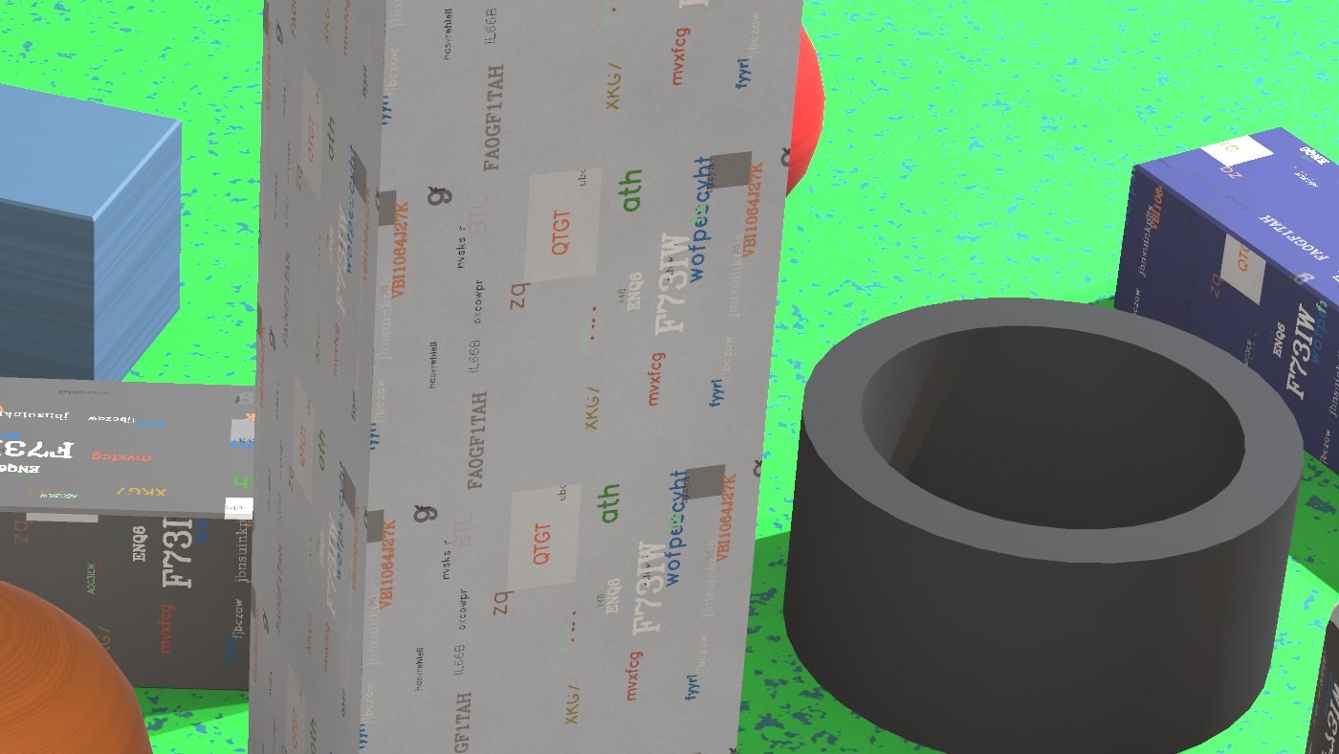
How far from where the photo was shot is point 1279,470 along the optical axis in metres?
0.87

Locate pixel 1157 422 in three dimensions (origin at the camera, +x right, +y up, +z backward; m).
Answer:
(0.100, -0.009, -0.917)

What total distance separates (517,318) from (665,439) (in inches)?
1.52

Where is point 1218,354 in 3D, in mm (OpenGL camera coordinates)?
(112, 5, -911)

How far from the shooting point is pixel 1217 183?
99.6cm

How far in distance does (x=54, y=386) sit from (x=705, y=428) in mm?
180

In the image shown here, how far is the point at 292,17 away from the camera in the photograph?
2.464 feet

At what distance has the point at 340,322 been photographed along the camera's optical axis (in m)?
0.74

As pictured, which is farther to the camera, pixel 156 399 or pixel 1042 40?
pixel 1042 40

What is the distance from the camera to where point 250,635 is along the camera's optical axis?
2.833 feet

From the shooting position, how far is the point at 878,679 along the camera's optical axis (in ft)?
2.85

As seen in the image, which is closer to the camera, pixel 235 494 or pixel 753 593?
pixel 235 494

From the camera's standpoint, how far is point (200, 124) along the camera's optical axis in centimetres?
106.8

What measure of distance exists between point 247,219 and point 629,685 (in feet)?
0.92

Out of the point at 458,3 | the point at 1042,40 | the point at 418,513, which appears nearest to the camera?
the point at 458,3

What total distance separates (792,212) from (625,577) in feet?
0.96

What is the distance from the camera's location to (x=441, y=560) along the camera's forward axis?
0.75 metres

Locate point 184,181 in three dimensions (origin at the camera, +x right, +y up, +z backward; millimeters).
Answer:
(-113, 45, -1044)

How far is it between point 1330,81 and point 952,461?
24.3cm

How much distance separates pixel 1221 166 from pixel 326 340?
1.015 ft

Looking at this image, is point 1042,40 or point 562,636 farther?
point 1042,40

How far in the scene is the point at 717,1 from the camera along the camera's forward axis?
71.4 cm

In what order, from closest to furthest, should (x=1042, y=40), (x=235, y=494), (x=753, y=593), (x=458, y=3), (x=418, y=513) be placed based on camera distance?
(x=458, y=3) < (x=418, y=513) < (x=235, y=494) < (x=753, y=593) < (x=1042, y=40)
